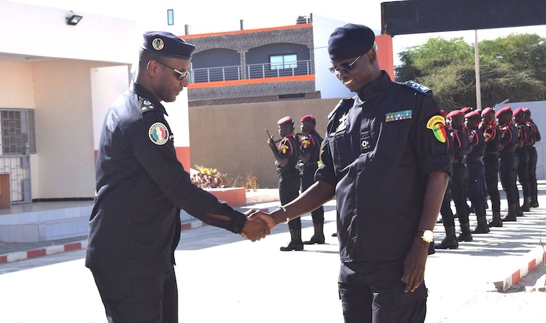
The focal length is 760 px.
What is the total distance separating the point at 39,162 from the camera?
757 inches

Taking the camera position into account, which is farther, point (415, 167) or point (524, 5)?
point (524, 5)

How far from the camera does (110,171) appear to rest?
396 centimetres

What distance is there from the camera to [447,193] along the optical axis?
36.8 feet

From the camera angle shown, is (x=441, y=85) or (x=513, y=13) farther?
(x=441, y=85)

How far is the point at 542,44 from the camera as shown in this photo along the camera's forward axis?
56.9m

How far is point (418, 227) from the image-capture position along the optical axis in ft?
11.9

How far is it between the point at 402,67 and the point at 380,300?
54.9m

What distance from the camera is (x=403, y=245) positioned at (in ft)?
12.0

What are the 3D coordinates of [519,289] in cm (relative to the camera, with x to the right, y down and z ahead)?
(252, 131, 773)

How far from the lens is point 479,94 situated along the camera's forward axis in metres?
33.7

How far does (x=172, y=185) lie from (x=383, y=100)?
45.8 inches

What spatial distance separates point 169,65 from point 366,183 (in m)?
1.29

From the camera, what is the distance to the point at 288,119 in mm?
11883

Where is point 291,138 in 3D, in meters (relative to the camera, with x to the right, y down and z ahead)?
(0.29, -0.35, 11.72)

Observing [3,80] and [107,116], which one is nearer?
[107,116]

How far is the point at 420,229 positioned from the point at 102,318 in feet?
14.9

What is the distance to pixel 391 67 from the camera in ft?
49.8

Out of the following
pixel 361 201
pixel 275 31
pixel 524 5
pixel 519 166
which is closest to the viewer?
pixel 361 201

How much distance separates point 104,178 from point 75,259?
8385 mm

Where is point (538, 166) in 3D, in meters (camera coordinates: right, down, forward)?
(9.86, 0.20, 28.03)

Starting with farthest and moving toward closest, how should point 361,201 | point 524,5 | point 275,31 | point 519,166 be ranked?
point 275,31 → point 519,166 → point 524,5 → point 361,201

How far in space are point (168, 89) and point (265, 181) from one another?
23.2 meters
